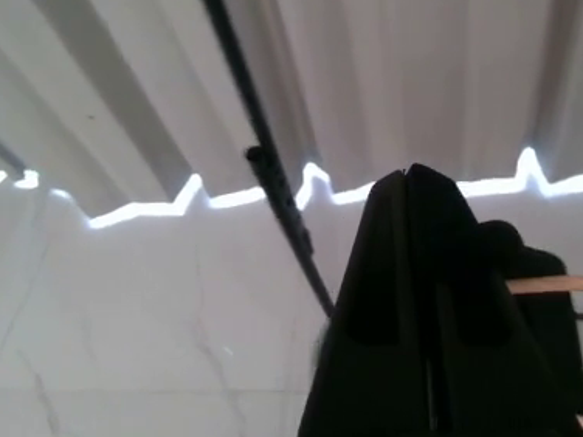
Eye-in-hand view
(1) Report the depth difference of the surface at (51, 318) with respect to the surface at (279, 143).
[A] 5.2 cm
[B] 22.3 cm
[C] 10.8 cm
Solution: B
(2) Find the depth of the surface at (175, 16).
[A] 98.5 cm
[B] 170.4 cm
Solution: A
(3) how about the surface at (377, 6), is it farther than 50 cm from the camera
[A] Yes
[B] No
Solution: A
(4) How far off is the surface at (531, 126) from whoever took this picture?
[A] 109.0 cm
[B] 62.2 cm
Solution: A
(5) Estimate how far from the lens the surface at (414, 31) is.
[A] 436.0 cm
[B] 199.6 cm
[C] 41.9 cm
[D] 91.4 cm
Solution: D
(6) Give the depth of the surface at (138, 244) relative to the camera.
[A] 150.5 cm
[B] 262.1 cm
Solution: A
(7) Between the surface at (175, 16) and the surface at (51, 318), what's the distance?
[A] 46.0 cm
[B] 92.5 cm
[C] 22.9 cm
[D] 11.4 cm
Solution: B
